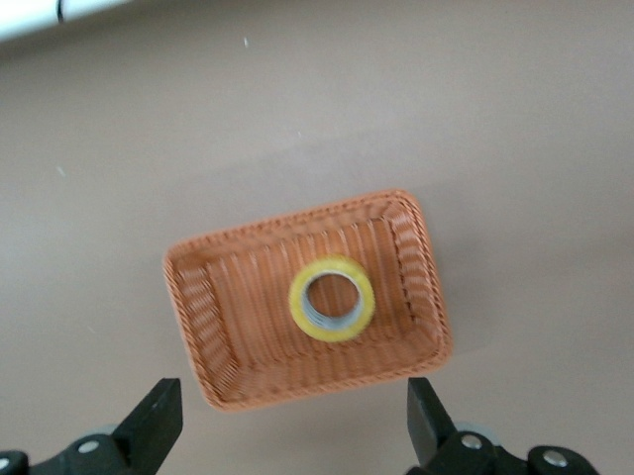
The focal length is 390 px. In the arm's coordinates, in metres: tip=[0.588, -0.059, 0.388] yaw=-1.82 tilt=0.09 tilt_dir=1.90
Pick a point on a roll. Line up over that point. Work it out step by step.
Roll: pixel (333, 297)
Where the gripper would land: (334, 247)
Error right in the image ≈ -0.003 m
Error up in the image ≈ -0.073 m
Image right, in the arm's axes = (cos(yaw), sin(yaw)) = (cos(-1.82), sin(-1.82)) = (-0.247, -0.969)
Image up, in the arm's axes = (-sin(yaw), cos(yaw)) = (0.969, -0.247)
Move = error right × image right + error up × image up = -0.003 × (-0.247, -0.969) + (-0.073) × (0.969, -0.247) = (-0.070, 0.021) m
Goal = tip + move = (0.588, -0.059) + (-0.070, 0.021) = (0.518, -0.038) m
Distance to move = √((-0.070)² + 0.021²) = 0.073 m
Lined up before moving (within 0.02 m)? 0.073 ≥ 0.02, so no
